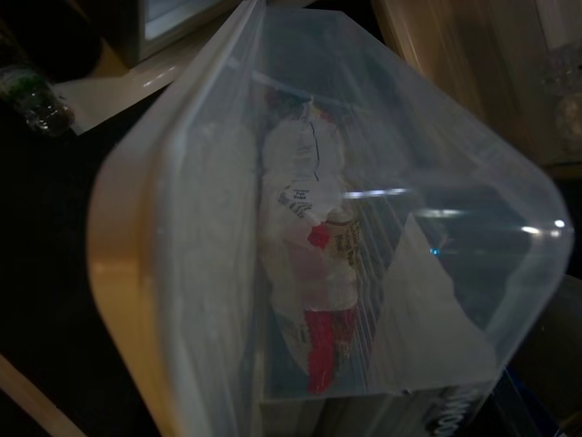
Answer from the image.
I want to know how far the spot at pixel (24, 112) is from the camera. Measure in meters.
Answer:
Approximately 0.434 m.
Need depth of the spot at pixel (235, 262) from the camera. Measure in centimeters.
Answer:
It's roughly 9.5 cm from the lens.
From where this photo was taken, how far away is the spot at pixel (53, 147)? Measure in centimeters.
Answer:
Approximately 47.9 cm.
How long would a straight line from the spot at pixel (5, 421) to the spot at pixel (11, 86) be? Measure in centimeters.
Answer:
It's about 41.4 cm.
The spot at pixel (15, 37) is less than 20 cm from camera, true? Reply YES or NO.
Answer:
NO
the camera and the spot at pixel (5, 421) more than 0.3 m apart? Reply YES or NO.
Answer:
YES
